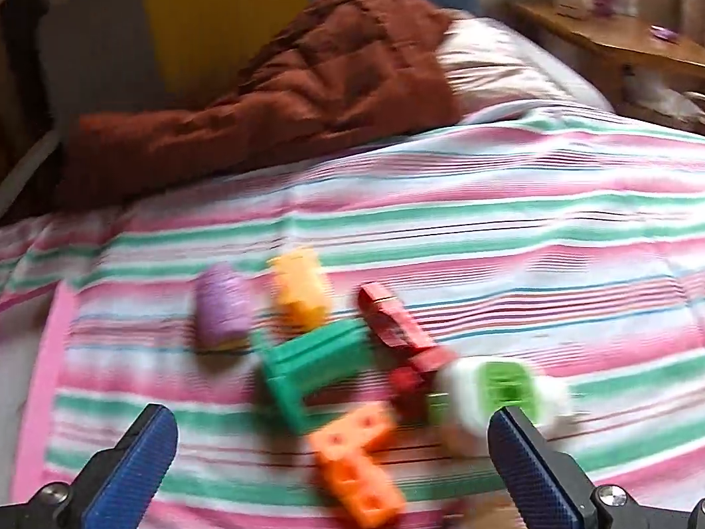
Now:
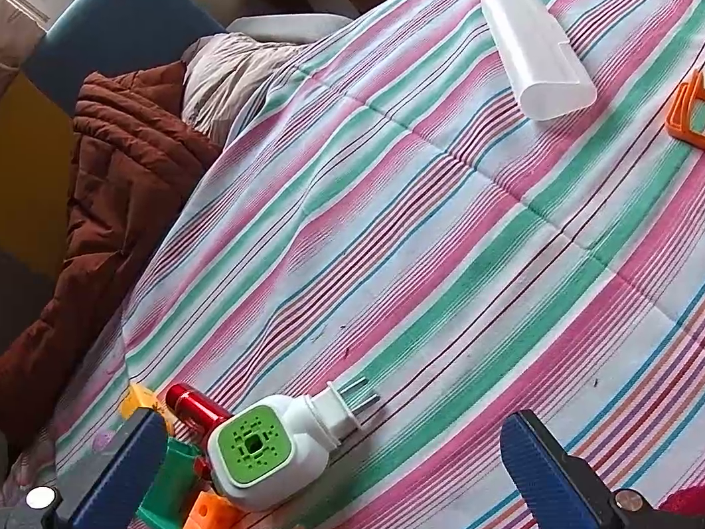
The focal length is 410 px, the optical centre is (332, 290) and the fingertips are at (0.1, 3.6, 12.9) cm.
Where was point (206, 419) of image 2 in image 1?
[422, 339]
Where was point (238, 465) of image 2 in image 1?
[486, 405]
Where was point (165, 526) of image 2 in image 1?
[292, 410]
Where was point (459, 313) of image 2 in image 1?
[650, 391]
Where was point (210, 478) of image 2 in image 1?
[407, 397]
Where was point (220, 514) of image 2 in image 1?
[385, 435]
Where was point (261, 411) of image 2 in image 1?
[518, 369]
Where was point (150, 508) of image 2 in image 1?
[292, 383]
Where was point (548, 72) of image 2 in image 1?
out of view
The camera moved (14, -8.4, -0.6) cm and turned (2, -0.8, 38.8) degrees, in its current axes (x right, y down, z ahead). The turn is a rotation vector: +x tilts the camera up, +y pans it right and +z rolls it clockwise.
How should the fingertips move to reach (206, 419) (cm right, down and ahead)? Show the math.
In image 1: (422, 339)
Lens distortion: small
Corrected for the turn = (422, 339) rotated by (-2, 0.8, -38.8) degrees = (443, 283)
Shift in x = 443 - 206 = 237 px
Pixels from centre = 443 - 332 = 111 px
Depth = (focal length × move right - pixels from centre × move ahead) / shift = (410 × 14 - 111 × (-0.6)) / 237 = (5740 - (-66.6)) / 237 = 5806.6 / 237 = 24.5 cm
Right of the camera ≈ -8.1 cm
Down from the camera ≈ 8.3 cm
From the fingertips = (right, down, depth) - fingertips = (-8.1, 8.3, 24.5) - (0.1, 3.6, 12.9) = (-8.2, 4.7, 11.6) cm
Between the fingers? no
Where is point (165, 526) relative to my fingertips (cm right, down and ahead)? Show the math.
In image 1: (292, 410)
Lens distortion: too large to triangulate
Depth ≈ 21.7 cm
Right of the camera ≈ -10.8 cm
Down from the camera ≈ 15.3 cm
From the fingertips = (right, down, depth) - fingertips = (-10.8, 15.3, 21.7) - (0.1, 3.6, 12.9) = (-10.9, 11.7, 8.8) cm
Between the fingers? no
